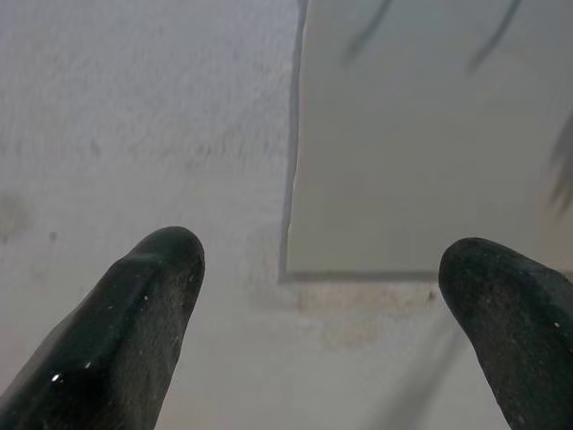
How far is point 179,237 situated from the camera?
0.094 metres

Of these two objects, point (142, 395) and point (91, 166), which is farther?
point (91, 166)

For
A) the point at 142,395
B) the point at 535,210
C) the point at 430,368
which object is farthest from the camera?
the point at 430,368

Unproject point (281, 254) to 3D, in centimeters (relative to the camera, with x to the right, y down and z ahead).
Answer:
(-0.3, 2.3, 22.4)

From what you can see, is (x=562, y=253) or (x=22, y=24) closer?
(x=22, y=24)

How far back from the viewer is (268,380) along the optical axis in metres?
0.251

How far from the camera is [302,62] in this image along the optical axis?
0.629 ft

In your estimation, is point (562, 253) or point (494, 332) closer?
point (494, 332)

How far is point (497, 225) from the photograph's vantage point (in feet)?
0.739

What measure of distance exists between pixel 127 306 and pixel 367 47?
0.173 m

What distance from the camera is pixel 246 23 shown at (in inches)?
7.30

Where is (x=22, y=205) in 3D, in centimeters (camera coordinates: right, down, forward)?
(-13.9, -0.5, 20.4)

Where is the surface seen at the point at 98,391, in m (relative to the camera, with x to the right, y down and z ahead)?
(-0.027, 0.026, 0.056)

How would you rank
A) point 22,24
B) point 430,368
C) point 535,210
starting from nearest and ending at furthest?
point 22,24
point 535,210
point 430,368

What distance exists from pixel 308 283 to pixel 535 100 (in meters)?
0.162

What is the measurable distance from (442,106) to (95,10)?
0.176m

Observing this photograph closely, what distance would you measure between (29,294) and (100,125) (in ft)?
0.353

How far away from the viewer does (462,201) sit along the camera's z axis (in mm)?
219

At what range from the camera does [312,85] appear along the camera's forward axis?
19.5 centimetres

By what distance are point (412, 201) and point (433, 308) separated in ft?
0.250

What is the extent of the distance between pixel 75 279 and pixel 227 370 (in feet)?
0.349

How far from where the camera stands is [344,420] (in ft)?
0.873

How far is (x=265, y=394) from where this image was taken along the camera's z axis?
0.254 metres
